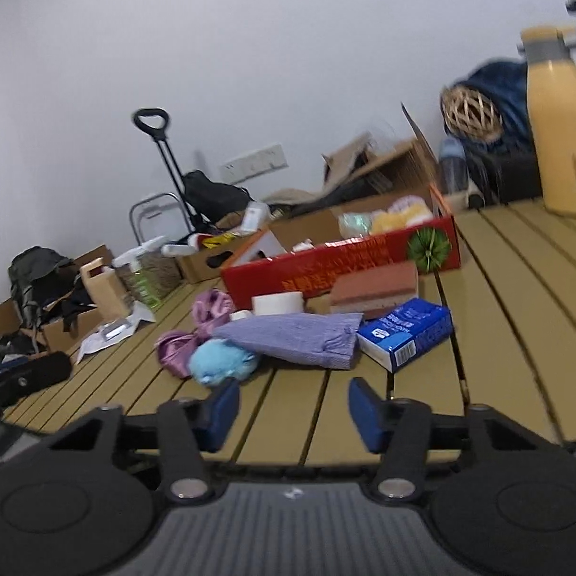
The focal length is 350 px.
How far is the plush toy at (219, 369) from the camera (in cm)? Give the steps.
Real size ~ 5.0 cm
Opposite edges: (211, 387), (232, 343)
Apparent size = sqrt((232 - 211)**2 + (387 - 343)**2) = 49 px
Distance from the camera = focal length * real size / apparent size = 350 * 5.0 / 49 = 35.7 cm
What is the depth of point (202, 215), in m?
1.13
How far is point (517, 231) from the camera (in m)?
0.45
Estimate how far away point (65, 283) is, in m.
1.46
